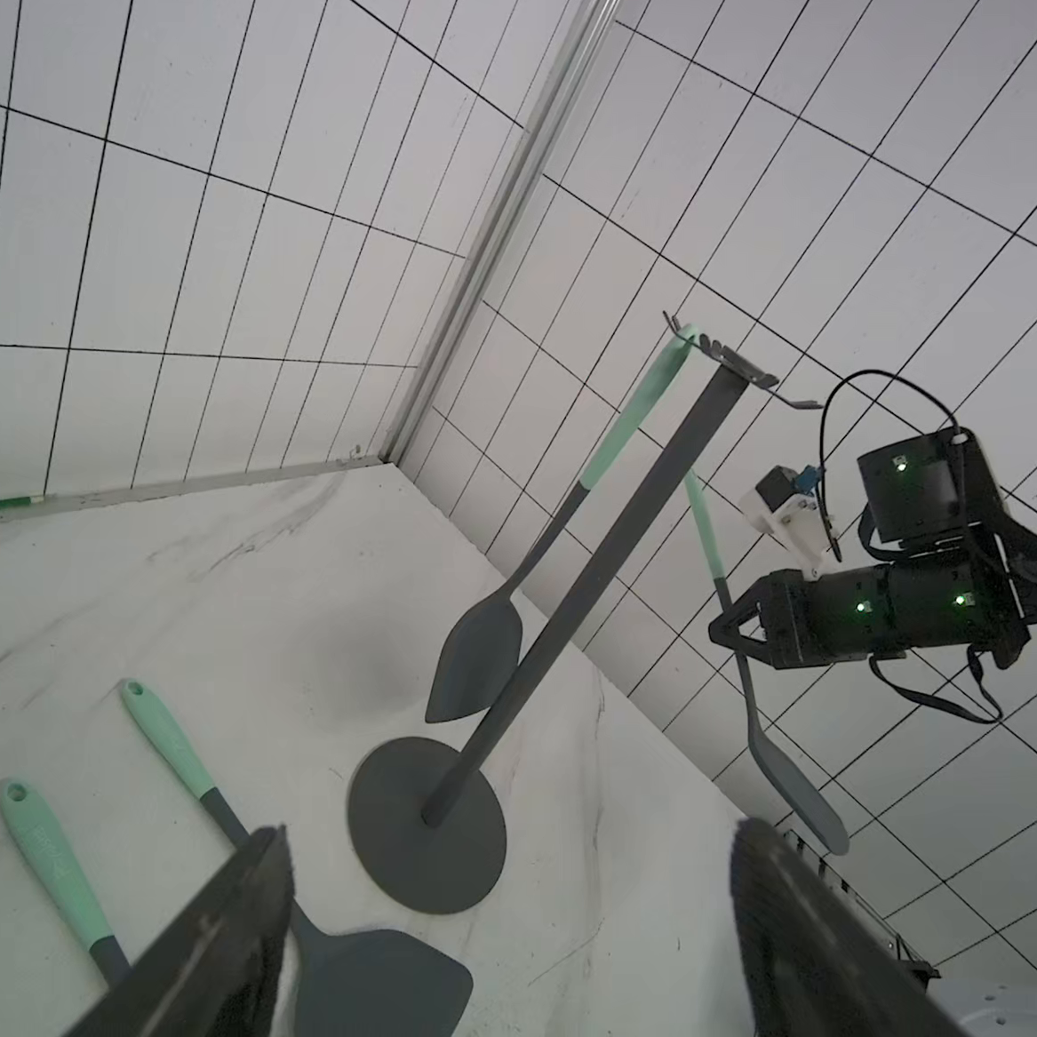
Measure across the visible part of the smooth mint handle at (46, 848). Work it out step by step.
Physical size ≈ 10.6 cm
Edge pixels: (8, 780), (97, 940)
Size in pixels = √((97 - 8)² + (940 - 780)²) = 183 px
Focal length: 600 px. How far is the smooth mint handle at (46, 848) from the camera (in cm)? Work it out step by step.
Distance from the camera = focal length · physical size / size in pixels = 600 · 10.6 / 183 = 34.8 cm
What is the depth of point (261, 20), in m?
0.455
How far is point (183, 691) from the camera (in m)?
0.462
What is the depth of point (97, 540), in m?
0.522
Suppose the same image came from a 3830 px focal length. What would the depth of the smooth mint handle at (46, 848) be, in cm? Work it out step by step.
Distance from the camera = focal length · physical size / size in pixels = 3830 · 10.6 / 183 = 221.8 cm
